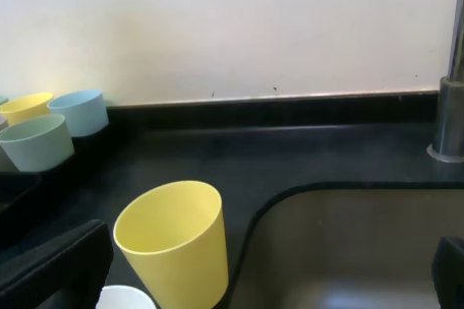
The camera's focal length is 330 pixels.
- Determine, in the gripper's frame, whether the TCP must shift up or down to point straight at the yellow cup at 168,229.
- down
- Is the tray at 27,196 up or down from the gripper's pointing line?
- down
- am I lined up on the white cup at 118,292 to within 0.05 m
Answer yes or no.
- no
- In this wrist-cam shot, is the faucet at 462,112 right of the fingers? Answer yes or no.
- yes
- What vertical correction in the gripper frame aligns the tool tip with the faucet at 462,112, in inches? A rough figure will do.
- down 3 in
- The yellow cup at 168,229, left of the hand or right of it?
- left
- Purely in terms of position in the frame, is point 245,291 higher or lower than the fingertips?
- lower
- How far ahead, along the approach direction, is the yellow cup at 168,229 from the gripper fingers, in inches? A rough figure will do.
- about 5 in
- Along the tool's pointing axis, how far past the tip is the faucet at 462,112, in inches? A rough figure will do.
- about 10 in
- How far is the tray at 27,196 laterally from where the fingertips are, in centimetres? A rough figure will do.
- left 27 cm
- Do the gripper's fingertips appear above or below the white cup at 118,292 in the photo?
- above
